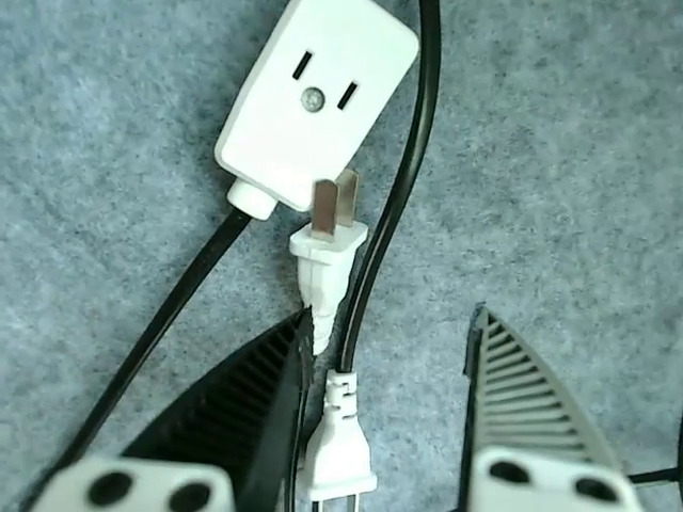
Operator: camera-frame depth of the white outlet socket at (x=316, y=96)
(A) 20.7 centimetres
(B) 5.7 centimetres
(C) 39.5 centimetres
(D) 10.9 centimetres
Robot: D
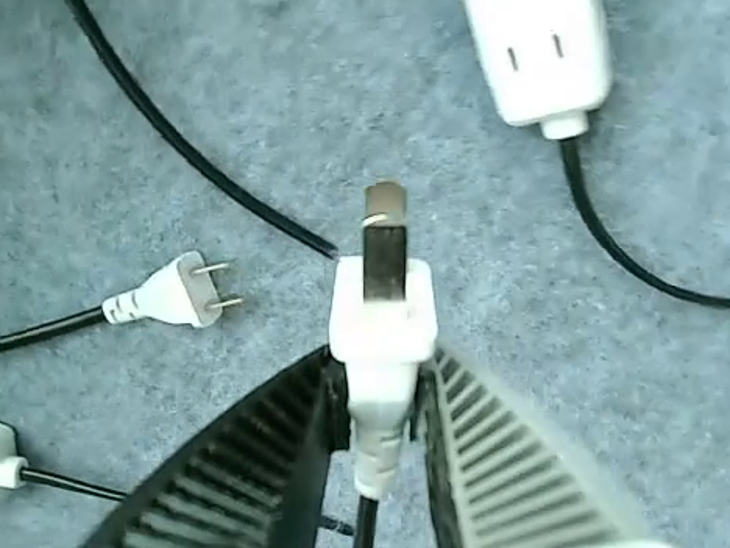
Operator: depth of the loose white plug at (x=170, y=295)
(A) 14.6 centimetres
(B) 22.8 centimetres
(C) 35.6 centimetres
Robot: B
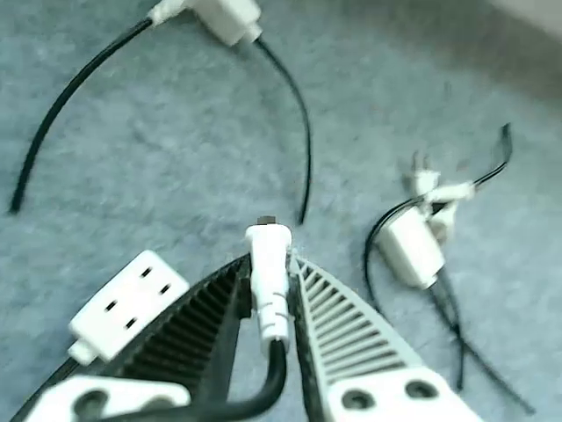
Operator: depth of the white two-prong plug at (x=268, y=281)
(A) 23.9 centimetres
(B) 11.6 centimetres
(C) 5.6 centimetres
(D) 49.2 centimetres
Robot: B
